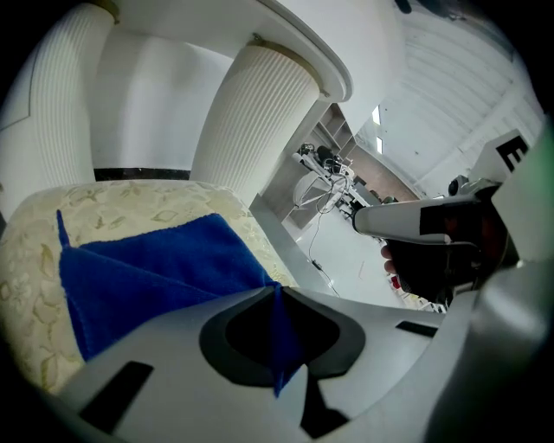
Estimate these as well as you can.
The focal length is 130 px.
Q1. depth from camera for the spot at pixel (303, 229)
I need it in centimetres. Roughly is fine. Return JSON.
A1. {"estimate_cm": 167}

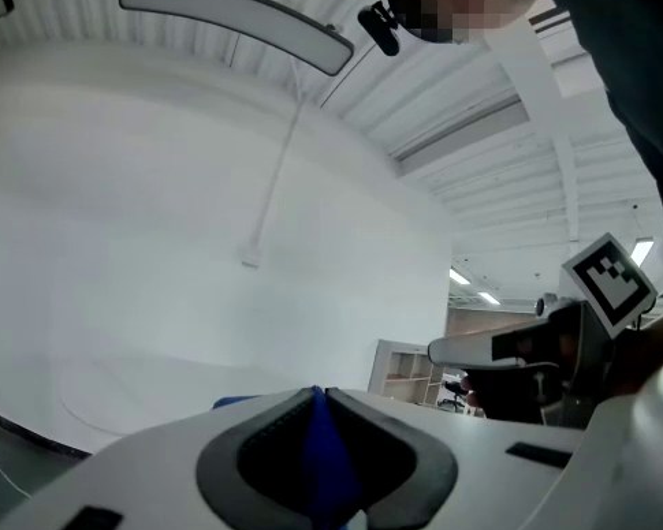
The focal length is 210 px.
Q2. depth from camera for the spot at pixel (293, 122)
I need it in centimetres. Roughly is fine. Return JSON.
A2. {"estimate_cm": 126}

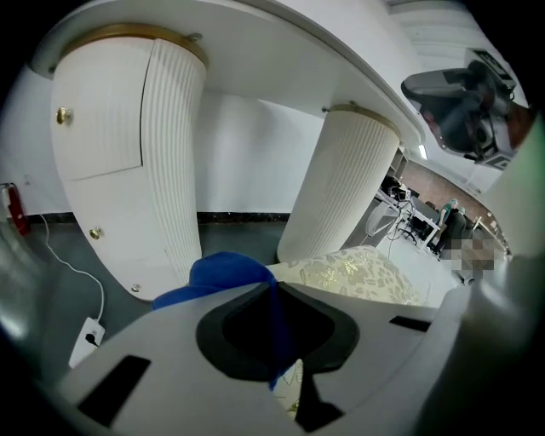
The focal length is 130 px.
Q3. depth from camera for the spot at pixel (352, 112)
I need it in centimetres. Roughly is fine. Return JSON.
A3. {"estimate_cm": 27}

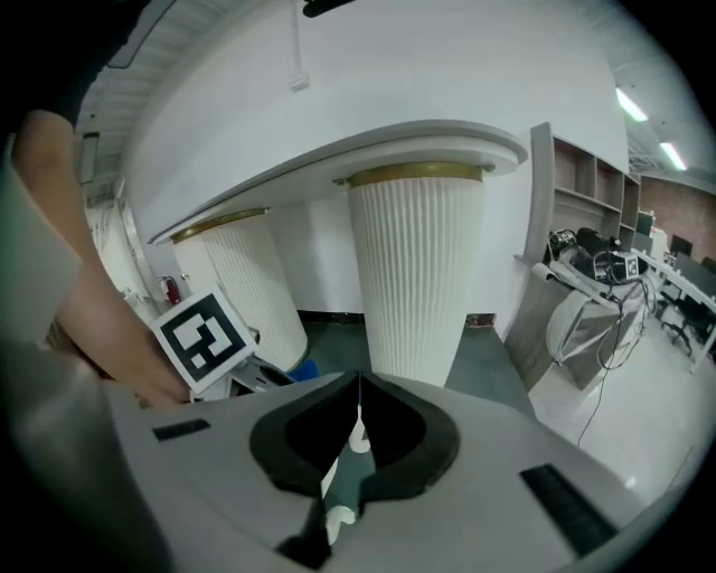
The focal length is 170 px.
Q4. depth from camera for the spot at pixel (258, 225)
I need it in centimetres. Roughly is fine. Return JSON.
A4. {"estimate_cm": 55}

